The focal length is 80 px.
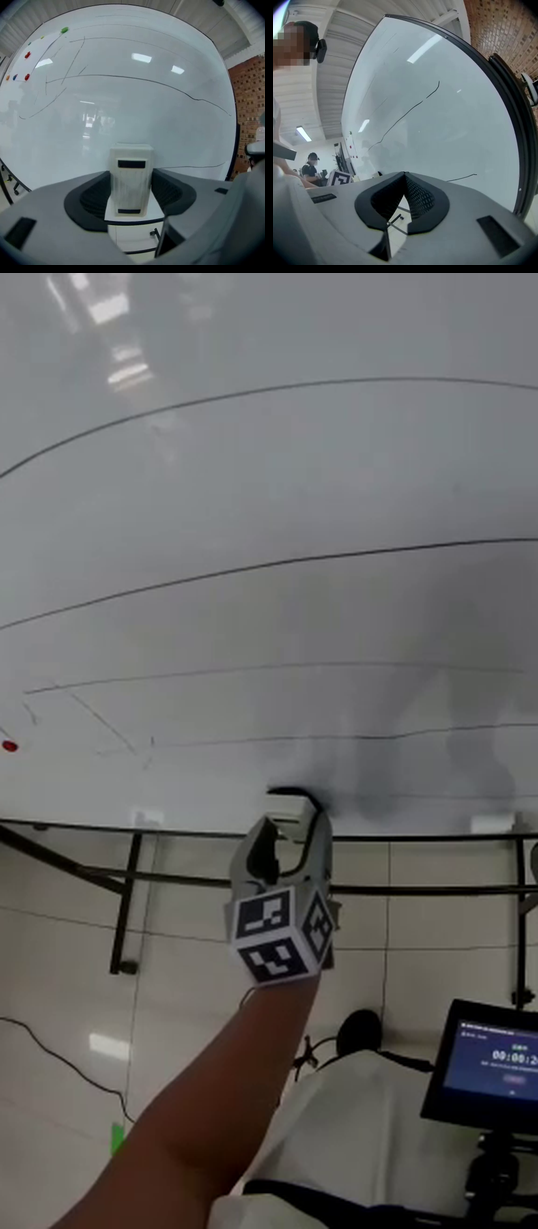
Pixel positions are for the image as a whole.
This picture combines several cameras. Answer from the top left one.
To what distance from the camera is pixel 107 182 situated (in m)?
0.077

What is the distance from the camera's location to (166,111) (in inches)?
4.97

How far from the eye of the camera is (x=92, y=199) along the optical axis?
5.0cm

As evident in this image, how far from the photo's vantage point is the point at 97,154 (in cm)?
11.3

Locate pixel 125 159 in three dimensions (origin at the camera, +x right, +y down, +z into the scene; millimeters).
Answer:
(-8, 30, 83)

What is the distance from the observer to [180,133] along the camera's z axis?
0.132m

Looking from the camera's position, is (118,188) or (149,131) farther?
(149,131)

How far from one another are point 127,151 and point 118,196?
63 millimetres

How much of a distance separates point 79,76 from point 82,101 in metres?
0.052

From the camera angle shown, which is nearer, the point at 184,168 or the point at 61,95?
the point at 61,95

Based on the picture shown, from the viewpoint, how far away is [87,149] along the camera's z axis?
110 millimetres

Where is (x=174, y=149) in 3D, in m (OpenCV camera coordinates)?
(0.076, 0.031, 0.131)

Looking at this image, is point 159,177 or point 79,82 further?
point 79,82

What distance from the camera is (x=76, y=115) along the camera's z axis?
106mm

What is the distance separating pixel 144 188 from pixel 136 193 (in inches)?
0.50

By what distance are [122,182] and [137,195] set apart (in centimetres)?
2.9

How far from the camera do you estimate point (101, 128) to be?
0.369ft
